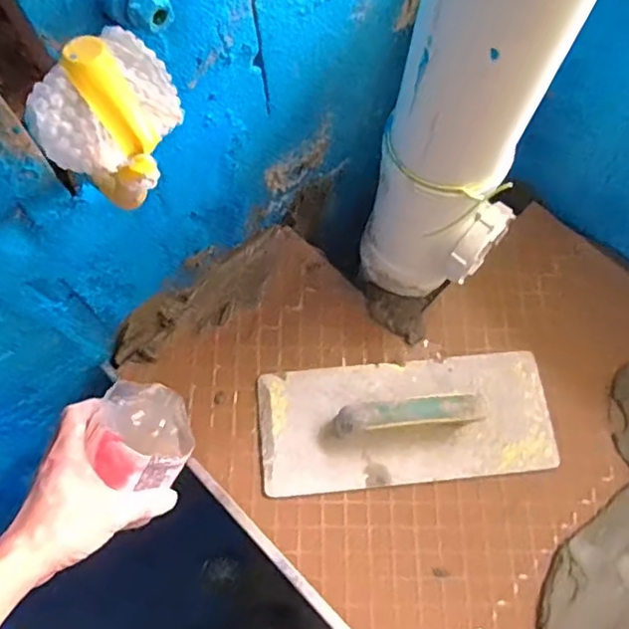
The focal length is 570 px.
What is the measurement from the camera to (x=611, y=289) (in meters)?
0.739

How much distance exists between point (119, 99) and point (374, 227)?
1.326 ft

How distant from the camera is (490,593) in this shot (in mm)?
606

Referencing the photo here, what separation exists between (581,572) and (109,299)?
1.881 feet

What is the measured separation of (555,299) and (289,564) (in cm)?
45.8

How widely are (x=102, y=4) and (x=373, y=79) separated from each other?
0.385 m

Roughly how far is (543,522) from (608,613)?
10.3 centimetres

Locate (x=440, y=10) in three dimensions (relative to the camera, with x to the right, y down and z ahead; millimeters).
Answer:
(81, -196, 370)

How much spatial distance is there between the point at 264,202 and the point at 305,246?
0.271 ft

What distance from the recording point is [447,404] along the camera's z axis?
0.614 metres

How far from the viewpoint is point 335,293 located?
72.0 cm

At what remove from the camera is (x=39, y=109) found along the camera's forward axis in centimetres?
26.8

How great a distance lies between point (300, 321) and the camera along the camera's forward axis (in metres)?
0.711

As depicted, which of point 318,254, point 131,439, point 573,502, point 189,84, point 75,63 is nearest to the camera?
point 75,63

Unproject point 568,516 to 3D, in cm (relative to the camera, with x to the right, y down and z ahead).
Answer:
(28.3, 22.4, 63.7)

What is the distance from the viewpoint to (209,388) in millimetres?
675

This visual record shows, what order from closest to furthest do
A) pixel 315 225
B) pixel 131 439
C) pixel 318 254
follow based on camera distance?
pixel 131 439 < pixel 318 254 < pixel 315 225

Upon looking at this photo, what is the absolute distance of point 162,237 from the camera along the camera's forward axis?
0.589 meters

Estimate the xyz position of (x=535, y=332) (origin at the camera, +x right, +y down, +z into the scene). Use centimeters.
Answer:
(27.5, 2.3, 71.2)

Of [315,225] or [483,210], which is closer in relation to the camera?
[483,210]

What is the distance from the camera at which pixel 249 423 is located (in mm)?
662

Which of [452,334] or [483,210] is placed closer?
[483,210]

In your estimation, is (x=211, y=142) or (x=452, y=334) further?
(x=452, y=334)
